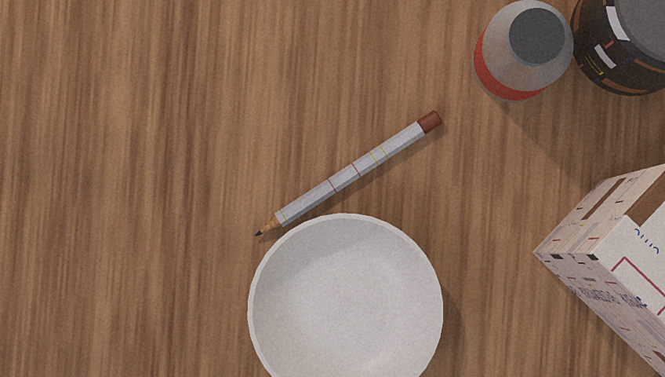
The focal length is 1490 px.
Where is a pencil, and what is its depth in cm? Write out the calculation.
Pixel: (353, 172)
Opposite edges: (255, 235), (438, 116)
Apparent size = √((438 - 255)² + (235 - 116)²) = 218 px
Actual size ≈ 13.1 cm
Depth = focal length × actual size / apparent size = 1490 × 13.1 / 218 = 89.5 cm
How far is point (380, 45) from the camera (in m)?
0.906
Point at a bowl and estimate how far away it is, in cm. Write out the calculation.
Pixel: (345, 301)
Opposite edges: (248, 295), (441, 295)
Apparent size = 441 - 248 = 193 px
Actual size ≈ 11.3 cm
Depth = focal length × actual size / apparent size = 1490 × 11.3 / 193 = 87.2 cm
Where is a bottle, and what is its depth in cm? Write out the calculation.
Pixel: (522, 51)
Opposite edges: (490, 20), (552, 82)
Apparent size = √((552 - 490)² + (82 - 20)²) = 88 px
Actual size ≈ 4.8 cm
Depth = focal length × actual size / apparent size = 1490 × 4.8 / 88 = 81.3 cm
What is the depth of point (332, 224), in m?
0.880
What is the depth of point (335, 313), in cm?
89.5
